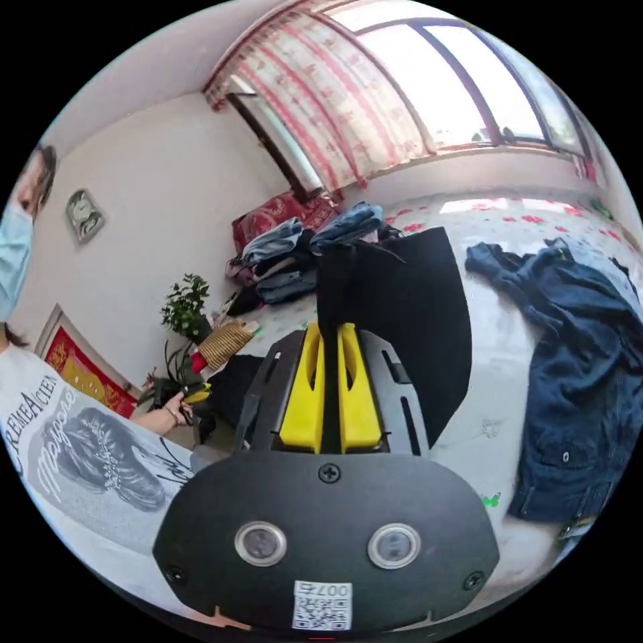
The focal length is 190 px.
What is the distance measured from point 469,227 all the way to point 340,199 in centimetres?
129.9

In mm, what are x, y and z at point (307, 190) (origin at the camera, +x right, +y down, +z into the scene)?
(-156, -1262, 1447)

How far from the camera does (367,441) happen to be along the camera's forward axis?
0.187ft

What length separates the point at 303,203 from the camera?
1.494m

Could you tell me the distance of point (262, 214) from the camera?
4.319ft

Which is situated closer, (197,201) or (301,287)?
(301,287)

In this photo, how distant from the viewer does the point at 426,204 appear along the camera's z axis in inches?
47.31

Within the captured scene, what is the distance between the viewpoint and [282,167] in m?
1.272

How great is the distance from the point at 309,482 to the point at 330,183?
1972 millimetres

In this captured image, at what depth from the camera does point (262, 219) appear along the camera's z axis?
1.306m

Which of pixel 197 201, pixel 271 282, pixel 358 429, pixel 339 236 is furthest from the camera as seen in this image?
pixel 197 201

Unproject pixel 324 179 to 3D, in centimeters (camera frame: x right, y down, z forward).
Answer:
(0.4, -137.2, 141.9)

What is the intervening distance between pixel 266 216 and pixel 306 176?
2.007 feet

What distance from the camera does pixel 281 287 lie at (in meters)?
0.882

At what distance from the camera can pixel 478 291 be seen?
425 mm

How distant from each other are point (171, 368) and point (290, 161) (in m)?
1.992

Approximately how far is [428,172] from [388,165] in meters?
0.346

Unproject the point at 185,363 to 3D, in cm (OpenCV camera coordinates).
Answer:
(-102.8, 25.6, 115.7)

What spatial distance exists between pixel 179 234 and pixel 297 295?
1200 millimetres

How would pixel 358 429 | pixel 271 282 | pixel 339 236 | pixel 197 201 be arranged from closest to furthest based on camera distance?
1. pixel 358 429
2. pixel 339 236
3. pixel 271 282
4. pixel 197 201

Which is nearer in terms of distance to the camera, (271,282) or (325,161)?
(271,282)

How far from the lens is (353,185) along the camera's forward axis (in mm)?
1433

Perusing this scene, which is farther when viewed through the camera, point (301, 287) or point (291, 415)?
point (301, 287)
